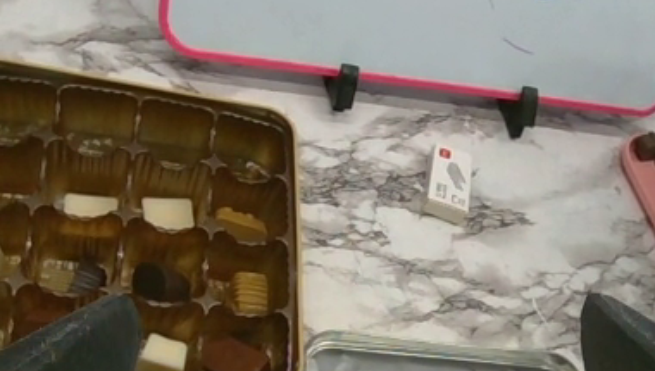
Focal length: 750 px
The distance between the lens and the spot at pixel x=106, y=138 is 44.2 centimetres.
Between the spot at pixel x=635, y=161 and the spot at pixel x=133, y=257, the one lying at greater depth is the spot at pixel x=635, y=161.
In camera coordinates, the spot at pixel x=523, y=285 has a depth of 50.7 centimetres.
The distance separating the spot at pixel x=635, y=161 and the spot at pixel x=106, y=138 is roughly 42.6 centimetres.
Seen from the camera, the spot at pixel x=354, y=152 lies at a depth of 53.2 centimetres.
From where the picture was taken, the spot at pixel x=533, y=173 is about 57.6 centimetres away.
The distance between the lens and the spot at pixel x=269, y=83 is 54.6 centimetres.
